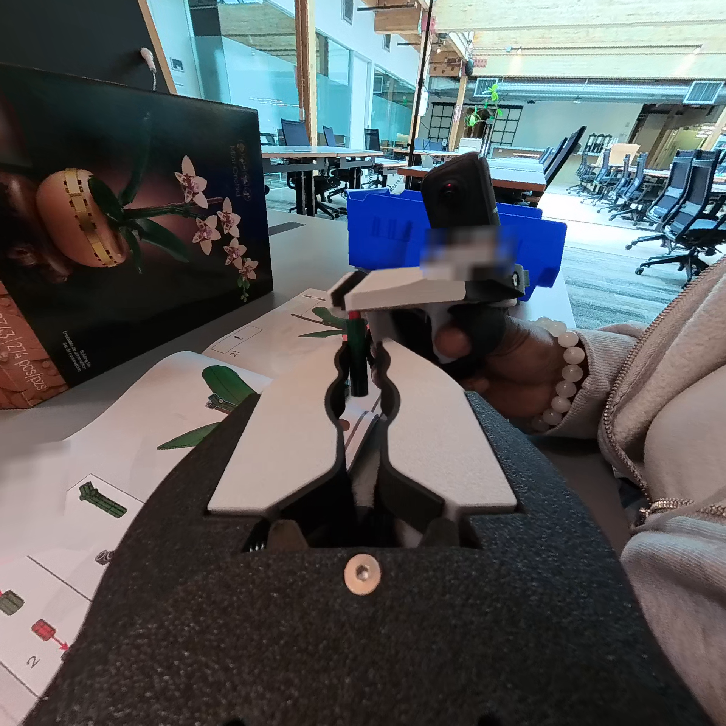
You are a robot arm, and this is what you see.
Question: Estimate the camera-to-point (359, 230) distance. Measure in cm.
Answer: I'd say 44.0 centimetres.

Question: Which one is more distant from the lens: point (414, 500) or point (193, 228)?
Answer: Point (193, 228) sits farther back.

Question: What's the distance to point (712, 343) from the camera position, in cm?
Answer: It's about 15.8 centimetres away.

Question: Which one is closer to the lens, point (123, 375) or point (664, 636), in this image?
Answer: That's point (664, 636).

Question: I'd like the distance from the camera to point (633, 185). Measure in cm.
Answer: 444.0 centimetres from the camera.

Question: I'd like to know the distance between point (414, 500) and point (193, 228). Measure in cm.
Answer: About 31.1 centimetres apart.

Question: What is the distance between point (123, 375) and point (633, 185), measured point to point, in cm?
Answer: That's roughly 643.8 centimetres.

